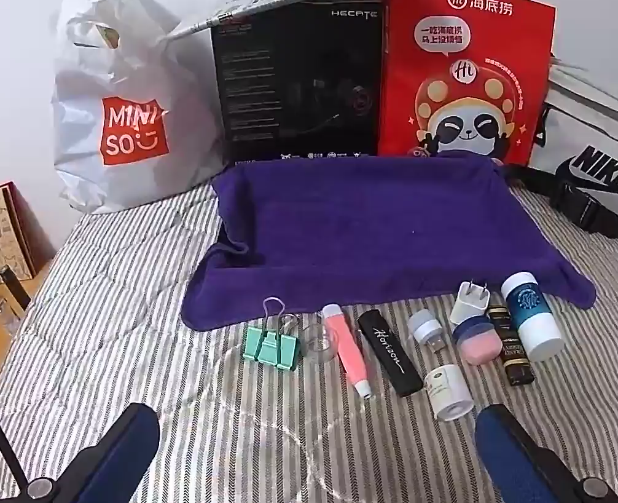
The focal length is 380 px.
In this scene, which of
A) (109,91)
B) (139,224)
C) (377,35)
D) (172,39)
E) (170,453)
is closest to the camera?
(170,453)

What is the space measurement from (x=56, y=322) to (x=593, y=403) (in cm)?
51.9

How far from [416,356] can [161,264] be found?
0.276 metres

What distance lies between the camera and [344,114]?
47.8 centimetres

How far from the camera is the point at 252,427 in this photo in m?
0.243

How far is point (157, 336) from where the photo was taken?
12.24 inches

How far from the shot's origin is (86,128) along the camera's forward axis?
1.305 ft

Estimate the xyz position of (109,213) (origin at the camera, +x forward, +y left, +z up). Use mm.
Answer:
(480, 281, 60)

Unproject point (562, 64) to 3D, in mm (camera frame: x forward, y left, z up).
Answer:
(400, -354, 281)

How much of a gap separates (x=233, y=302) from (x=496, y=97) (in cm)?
42.0

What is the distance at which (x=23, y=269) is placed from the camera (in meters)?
0.645

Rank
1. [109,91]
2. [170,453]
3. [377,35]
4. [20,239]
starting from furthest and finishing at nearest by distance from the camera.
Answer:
[20,239]
[377,35]
[109,91]
[170,453]

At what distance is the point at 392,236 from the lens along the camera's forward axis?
1.290 ft

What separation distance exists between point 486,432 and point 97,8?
0.470m

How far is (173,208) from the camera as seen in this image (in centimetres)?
47.6

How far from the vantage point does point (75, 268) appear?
1.289 ft

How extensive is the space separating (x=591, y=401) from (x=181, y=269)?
412 mm

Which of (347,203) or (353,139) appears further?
(353,139)

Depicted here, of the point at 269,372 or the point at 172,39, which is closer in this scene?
the point at 269,372

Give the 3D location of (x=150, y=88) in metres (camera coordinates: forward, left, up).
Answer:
(0.363, 0.173, 0.184)

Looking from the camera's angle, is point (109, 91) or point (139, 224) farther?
point (139, 224)

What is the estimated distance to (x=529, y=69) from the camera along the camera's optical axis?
0.403 m

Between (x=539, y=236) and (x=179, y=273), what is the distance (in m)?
0.377
